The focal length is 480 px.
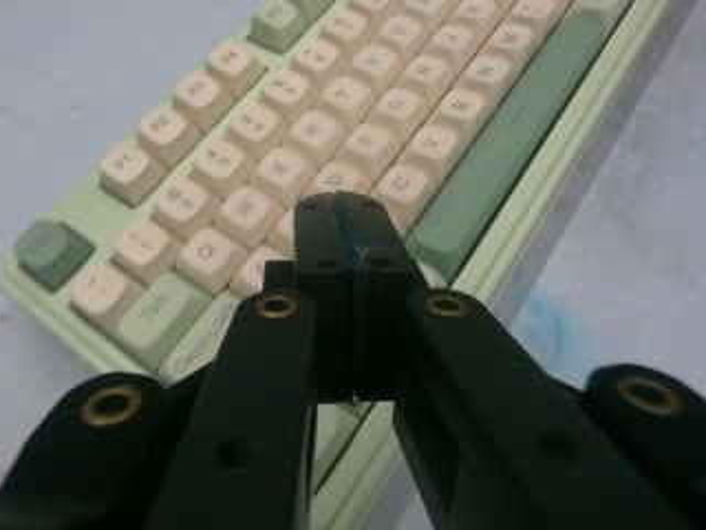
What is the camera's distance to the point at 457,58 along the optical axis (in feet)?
0.585

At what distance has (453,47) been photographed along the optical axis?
0.585 ft

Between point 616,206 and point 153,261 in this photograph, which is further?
point 616,206

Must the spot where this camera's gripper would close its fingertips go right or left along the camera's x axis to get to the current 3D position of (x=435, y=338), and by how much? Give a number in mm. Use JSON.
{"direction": "right", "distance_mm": 17}

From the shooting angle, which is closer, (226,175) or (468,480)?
(468,480)

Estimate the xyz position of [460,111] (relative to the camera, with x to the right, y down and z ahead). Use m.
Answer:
(0.035, -0.052, 0.165)

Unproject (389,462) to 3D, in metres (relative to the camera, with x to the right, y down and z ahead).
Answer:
(0.009, 0.051, 0.126)

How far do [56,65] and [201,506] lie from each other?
28.5 cm

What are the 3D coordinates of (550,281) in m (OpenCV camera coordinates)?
(0.065, 0.005, 0.165)

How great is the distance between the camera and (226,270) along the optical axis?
0.471ft

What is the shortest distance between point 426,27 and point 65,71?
193 mm

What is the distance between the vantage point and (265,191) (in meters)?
0.157

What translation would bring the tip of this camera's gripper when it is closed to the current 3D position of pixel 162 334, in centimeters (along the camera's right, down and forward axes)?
(-5.0, 2.4, 2.5)

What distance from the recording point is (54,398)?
0.158 m

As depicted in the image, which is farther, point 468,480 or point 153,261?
point 153,261

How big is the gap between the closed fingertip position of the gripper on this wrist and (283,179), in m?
0.056

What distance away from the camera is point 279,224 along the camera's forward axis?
148mm

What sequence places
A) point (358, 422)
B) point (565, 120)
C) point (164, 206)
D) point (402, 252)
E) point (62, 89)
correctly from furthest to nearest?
point (62, 89)
point (565, 120)
point (164, 206)
point (358, 422)
point (402, 252)

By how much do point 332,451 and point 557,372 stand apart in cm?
7.5

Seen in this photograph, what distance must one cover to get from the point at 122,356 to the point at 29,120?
16.8 cm

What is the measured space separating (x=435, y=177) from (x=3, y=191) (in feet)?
0.640

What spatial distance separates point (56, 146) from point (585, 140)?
0.747 ft

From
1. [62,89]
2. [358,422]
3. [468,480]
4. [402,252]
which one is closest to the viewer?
[468,480]

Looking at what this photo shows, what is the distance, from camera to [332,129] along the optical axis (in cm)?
16.5

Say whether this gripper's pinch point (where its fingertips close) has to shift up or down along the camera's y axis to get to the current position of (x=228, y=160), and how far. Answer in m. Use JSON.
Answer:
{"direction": "up", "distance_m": 0.031}

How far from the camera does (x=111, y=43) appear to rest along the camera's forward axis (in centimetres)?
25.2

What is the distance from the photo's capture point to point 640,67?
8.12 inches
